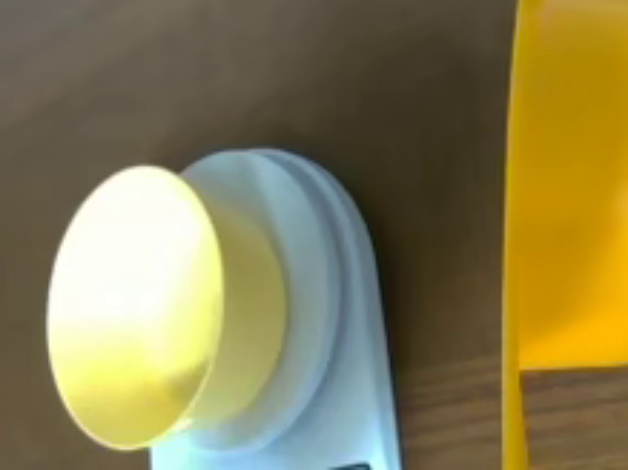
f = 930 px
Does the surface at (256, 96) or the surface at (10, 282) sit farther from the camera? surface at (10, 282)
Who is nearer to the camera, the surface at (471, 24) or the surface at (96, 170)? surface at (471, 24)
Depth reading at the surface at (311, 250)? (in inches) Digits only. 16.5
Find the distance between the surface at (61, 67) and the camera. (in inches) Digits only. 26.0
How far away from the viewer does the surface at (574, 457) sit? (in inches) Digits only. 13.8
